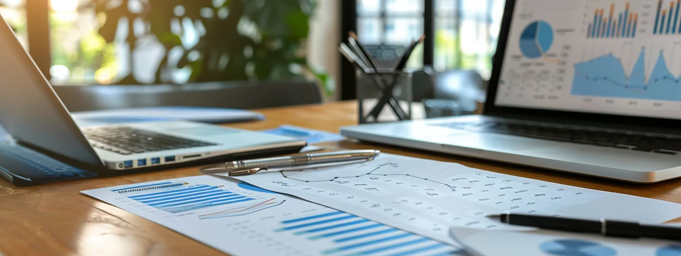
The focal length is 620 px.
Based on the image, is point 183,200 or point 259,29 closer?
point 183,200

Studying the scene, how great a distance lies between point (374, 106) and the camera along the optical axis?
1.02 meters

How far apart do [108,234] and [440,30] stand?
4.45m

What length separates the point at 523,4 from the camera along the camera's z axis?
0.99 meters

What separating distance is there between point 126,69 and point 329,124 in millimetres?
3615

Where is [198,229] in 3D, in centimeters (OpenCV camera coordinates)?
(-10, 7, 43)

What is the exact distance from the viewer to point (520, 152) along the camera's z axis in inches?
25.6

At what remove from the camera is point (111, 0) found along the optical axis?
3.21 meters

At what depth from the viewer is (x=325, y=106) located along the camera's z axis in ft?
5.06

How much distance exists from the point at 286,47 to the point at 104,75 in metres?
1.50

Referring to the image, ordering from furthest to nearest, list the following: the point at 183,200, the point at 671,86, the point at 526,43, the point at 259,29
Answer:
the point at 259,29 > the point at 526,43 > the point at 671,86 > the point at 183,200

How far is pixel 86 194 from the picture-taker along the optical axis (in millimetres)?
551

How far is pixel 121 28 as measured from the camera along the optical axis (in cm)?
338

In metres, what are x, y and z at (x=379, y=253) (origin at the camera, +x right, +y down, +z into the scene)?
(0.02, 0.08, 0.37)

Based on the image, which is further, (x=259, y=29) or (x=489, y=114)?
(x=259, y=29)

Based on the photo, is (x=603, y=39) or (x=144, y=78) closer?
(x=603, y=39)

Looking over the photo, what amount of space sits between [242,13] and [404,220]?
3.24 meters

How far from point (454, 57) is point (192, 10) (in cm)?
217

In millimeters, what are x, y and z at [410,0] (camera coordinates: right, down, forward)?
(542, -985, 4792)

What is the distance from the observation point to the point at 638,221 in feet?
1.32

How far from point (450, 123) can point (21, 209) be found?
0.61 metres

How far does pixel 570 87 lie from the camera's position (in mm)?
917

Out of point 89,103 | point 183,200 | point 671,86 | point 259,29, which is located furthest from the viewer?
point 259,29
